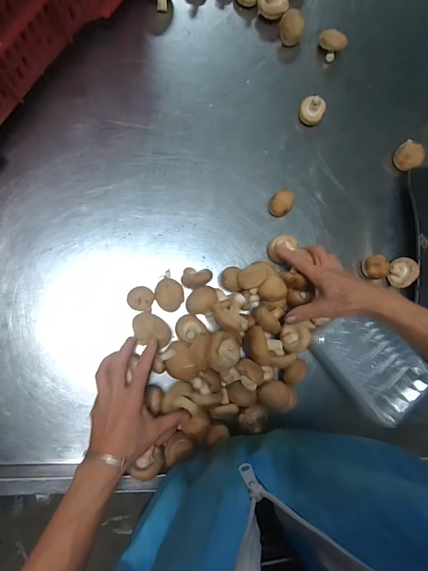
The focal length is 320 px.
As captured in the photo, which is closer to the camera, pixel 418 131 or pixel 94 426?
pixel 94 426

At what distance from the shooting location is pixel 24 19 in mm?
390

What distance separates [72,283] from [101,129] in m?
0.250

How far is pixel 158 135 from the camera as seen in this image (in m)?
0.514

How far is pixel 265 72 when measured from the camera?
547 millimetres

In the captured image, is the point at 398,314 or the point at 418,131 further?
the point at 418,131

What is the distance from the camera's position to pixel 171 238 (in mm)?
505

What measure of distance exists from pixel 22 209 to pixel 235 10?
49.7 centimetres

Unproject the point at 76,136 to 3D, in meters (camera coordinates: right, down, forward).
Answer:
(-0.219, -0.237, 0.502)

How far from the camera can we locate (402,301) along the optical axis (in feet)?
1.251

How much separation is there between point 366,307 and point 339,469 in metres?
0.197

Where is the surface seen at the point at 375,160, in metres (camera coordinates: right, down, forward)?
(0.290, -0.225, 0.565)

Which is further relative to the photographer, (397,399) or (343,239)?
(343,239)

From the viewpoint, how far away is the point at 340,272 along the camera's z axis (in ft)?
1.445

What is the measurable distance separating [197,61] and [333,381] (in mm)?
578

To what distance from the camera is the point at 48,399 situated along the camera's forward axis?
462mm

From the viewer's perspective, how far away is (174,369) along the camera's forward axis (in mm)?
460

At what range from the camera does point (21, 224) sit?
1.574 feet

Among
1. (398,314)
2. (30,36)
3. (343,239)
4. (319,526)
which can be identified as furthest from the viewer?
(343,239)

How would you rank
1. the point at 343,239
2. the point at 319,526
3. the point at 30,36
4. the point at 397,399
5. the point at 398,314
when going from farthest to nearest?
1. the point at 343,239
2. the point at 397,399
3. the point at 30,36
4. the point at 398,314
5. the point at 319,526

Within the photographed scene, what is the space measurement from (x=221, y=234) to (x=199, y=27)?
367 mm

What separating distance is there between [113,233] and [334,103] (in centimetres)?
44.3

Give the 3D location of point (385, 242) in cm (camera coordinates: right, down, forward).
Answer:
(31.1, -7.8, 57.0)
